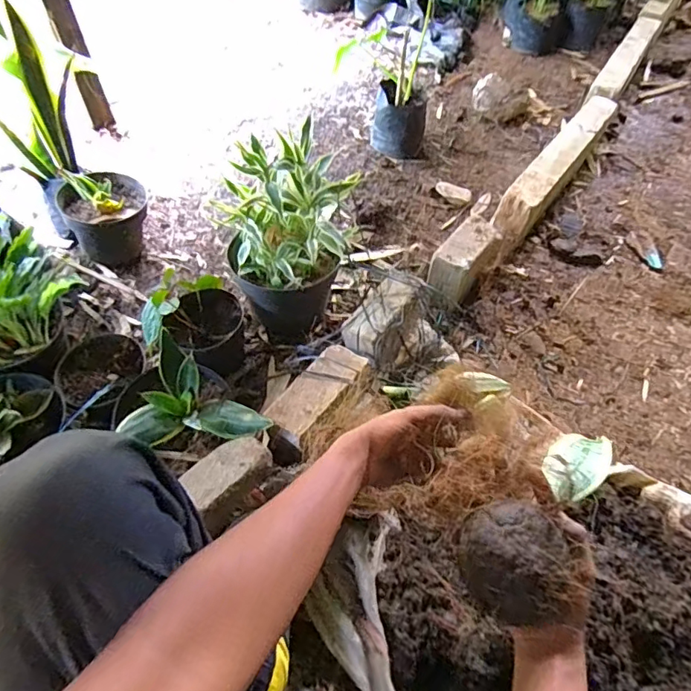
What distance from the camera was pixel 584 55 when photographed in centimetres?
187.0

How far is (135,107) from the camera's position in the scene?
5.272 ft

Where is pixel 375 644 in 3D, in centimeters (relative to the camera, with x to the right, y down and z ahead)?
(4.1, 39.5, 70.5)

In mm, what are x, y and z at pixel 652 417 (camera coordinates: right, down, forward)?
(576, 133, 961)

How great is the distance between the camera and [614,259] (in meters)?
1.22

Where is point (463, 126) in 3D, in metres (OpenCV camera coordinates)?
(0.377, -0.705, 1.582)

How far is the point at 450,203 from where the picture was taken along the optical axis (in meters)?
1.33

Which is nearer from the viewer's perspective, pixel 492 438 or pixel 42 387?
pixel 492 438

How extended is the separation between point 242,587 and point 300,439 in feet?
1.40

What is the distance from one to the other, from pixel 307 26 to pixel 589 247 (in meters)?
1.45

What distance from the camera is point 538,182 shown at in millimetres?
1124

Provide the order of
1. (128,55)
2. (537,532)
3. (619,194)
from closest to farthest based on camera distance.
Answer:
(537,532) → (619,194) → (128,55)

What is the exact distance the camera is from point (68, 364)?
0.89 meters

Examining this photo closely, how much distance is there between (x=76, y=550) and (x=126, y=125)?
1545mm

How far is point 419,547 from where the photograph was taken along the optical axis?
2.569 feet

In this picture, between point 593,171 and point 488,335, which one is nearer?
point 488,335

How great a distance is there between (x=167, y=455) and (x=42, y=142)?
0.77m

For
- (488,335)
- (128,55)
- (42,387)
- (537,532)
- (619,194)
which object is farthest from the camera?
(128,55)

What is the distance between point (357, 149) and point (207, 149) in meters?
0.44

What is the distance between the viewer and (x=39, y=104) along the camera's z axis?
1.00m

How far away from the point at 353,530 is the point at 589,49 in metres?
2.03

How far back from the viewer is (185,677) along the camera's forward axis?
289mm

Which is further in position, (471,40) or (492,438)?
(471,40)
